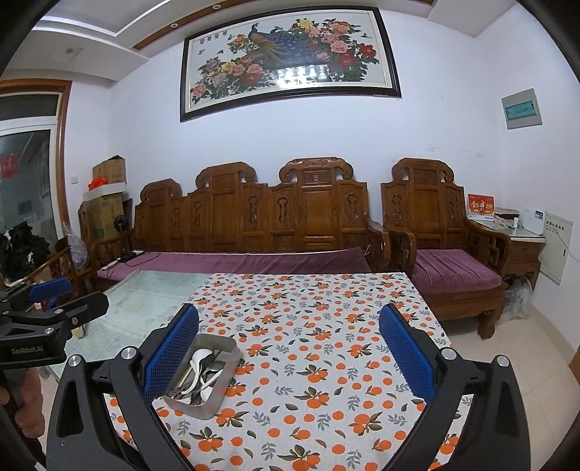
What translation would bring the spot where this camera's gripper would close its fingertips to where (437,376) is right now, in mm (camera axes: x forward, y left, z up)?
(-73, -52, -11)

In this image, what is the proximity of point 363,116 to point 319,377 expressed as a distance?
160.2 centimetres

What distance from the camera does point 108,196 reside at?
5.186ft

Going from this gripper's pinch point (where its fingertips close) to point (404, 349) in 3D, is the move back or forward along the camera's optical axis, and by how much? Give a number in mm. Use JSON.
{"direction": "back", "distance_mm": 48}

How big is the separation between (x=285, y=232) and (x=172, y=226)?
1007 millimetres

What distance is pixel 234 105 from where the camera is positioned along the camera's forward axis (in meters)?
1.48

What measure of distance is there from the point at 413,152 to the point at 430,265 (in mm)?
846

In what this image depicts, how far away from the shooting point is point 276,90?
55.06 inches

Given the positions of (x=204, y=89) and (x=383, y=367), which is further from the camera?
(x=204, y=89)

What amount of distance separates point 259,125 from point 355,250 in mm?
1152

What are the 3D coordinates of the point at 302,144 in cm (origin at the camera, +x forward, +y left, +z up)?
(149.3, -10.2, 72.1)

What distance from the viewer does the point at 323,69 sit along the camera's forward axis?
1283 mm

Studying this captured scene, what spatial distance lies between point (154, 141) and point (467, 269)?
263.9cm

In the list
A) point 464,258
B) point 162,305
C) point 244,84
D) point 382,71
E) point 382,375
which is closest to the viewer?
point 382,375

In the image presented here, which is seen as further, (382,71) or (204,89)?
(204,89)

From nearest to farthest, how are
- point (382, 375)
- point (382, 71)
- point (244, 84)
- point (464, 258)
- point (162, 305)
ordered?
point (382, 375) → point (162, 305) → point (464, 258) → point (382, 71) → point (244, 84)

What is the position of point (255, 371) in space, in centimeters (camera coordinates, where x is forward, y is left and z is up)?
(44.0, 7.5, -28.6)

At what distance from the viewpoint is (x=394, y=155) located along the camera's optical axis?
1.39 m

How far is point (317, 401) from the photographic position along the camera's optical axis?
353 mm

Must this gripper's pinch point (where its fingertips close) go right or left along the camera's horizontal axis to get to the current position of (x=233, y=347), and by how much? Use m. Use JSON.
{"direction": "left", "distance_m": 0.132}

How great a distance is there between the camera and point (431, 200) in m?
1.35

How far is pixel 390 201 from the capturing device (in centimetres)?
142.8

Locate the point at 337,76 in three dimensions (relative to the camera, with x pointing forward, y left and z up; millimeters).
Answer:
(1283, -364, 1250)

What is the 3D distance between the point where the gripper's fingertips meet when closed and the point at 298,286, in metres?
0.71

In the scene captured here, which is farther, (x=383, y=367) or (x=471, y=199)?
(x=471, y=199)

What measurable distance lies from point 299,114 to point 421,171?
0.98m

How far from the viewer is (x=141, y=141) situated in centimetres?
170.9
